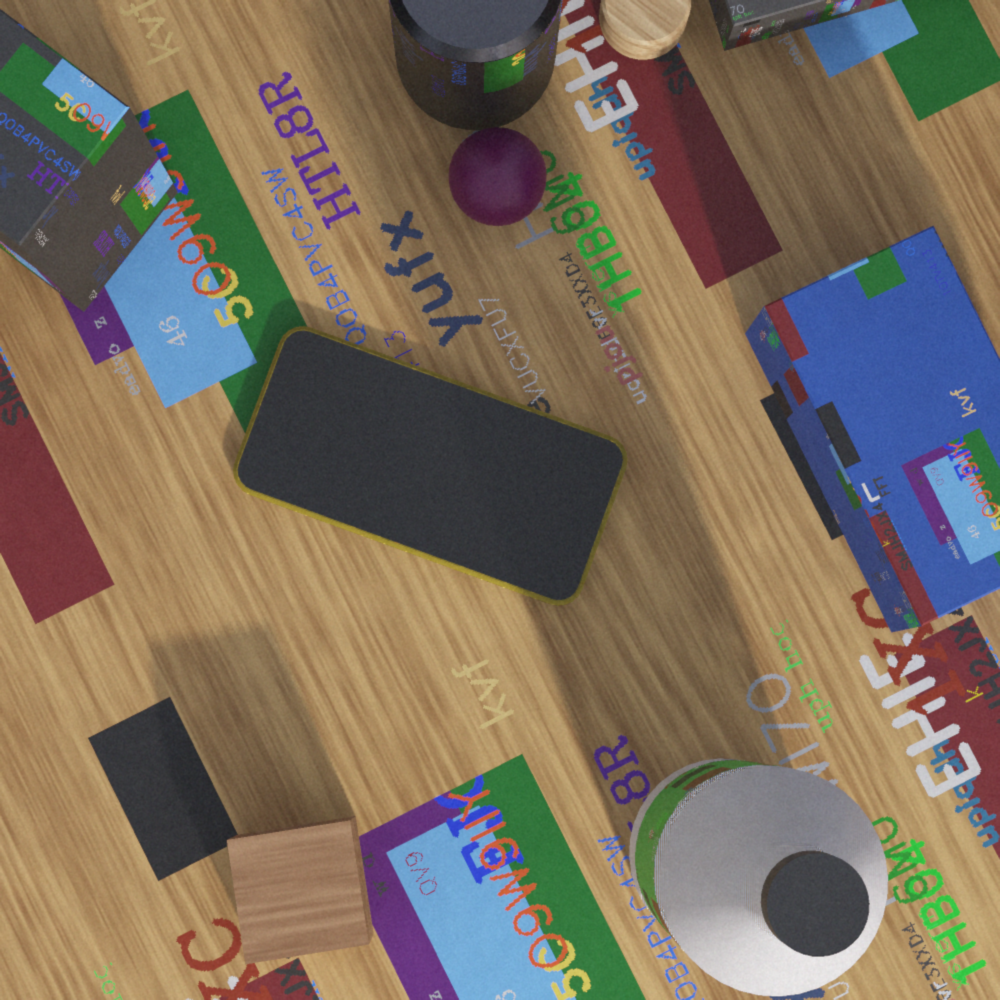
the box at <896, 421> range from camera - 40 inches
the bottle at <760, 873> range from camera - 32 inches
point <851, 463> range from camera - 40 inches
